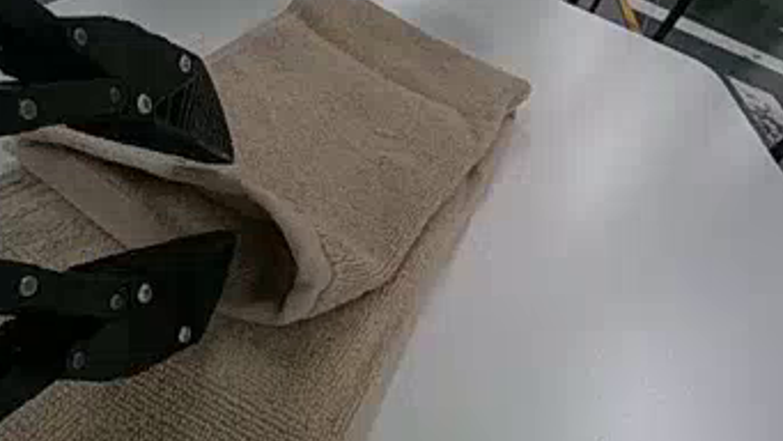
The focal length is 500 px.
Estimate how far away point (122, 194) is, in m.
0.20
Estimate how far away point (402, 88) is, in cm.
32.4
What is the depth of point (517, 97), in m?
0.35
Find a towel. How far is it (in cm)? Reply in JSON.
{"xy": [368, 111], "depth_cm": 29.6}
